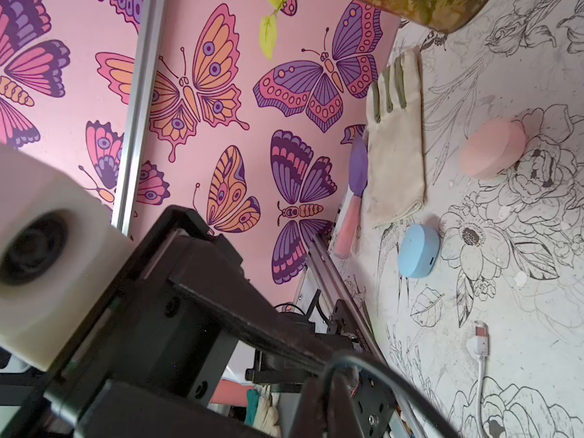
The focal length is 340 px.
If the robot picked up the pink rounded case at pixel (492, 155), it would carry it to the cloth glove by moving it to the left in the frame.
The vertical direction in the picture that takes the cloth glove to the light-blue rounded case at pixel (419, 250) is down.
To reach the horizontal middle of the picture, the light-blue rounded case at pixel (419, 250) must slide left.
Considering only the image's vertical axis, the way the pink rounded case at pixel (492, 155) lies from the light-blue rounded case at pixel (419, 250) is up.
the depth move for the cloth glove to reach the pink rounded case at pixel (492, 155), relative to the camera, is closer
